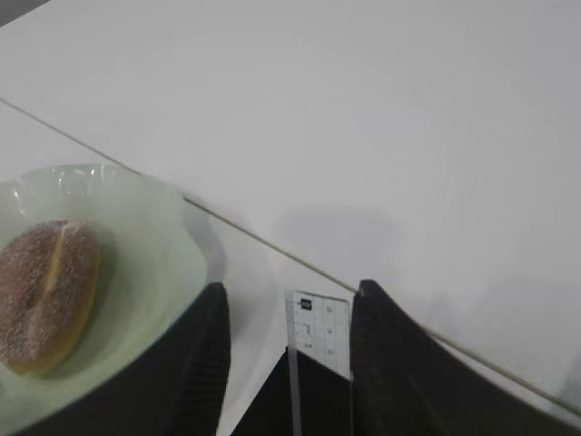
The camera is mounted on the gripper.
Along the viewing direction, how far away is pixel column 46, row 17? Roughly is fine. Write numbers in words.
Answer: sixty-five centimetres
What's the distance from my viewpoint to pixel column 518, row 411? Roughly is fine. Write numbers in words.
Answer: six centimetres
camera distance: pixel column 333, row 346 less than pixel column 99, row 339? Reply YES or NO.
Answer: YES
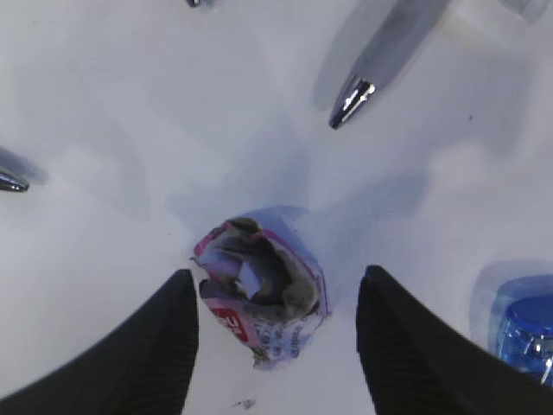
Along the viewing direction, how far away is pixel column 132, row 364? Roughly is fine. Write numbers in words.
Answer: seven centimetres
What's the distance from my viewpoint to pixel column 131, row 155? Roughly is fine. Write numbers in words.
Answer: thirteen centimetres
